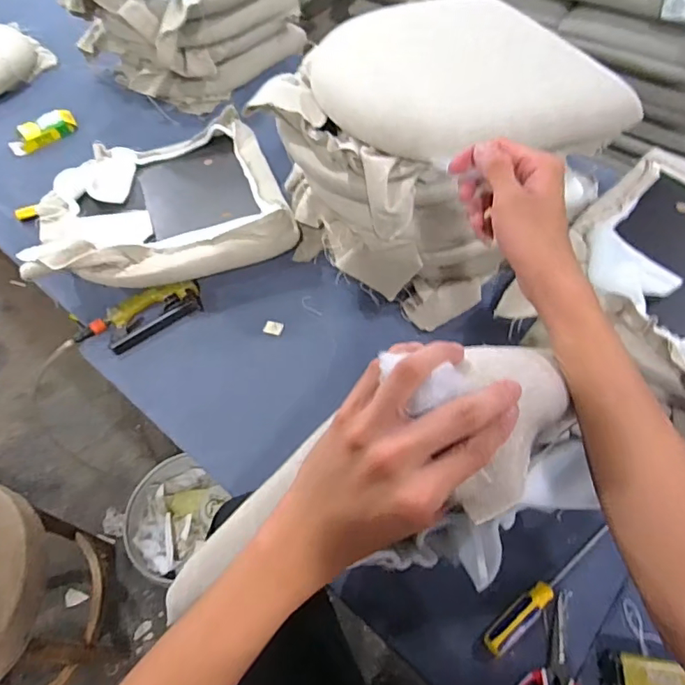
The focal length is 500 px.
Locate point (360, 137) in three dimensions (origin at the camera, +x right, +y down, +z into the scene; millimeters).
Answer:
(27, -305, 738)

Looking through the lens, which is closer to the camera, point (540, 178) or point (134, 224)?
point (540, 178)

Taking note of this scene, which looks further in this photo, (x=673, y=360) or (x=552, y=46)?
(x=552, y=46)

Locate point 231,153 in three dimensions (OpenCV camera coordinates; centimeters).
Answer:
(-25.6, -44.1, 116.9)

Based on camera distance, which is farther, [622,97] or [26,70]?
[26,70]

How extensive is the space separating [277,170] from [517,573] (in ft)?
3.217

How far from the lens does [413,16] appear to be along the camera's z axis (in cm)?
92.4

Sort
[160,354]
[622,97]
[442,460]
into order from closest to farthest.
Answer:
[442,460] → [622,97] → [160,354]

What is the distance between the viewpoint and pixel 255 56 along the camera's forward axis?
144.5 centimetres

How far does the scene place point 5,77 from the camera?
1.458 metres

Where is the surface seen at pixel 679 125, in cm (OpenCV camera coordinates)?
(94.6, -61.1, 137.1)

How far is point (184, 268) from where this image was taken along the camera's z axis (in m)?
0.959

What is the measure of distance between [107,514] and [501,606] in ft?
4.312

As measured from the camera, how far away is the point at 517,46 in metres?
0.841

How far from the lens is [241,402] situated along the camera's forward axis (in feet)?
3.123

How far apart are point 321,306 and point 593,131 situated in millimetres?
562

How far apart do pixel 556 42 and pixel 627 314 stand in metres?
0.487

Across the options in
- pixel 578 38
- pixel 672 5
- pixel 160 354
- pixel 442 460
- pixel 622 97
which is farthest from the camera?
pixel 578 38

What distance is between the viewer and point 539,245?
36.3 cm

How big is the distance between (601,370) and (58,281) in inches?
41.85

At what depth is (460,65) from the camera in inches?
32.73

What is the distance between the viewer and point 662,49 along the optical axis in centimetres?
117.8

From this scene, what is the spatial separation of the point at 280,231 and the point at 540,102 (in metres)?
0.495
